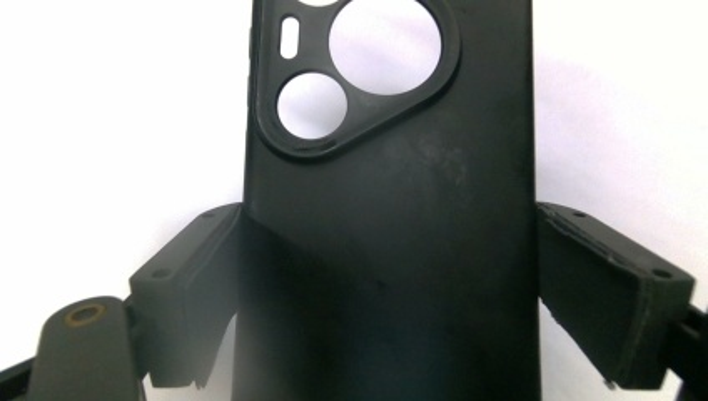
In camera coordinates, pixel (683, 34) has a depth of 6.7 inches.
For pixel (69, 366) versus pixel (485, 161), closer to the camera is pixel (69, 366).
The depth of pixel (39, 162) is 6.5 inches.
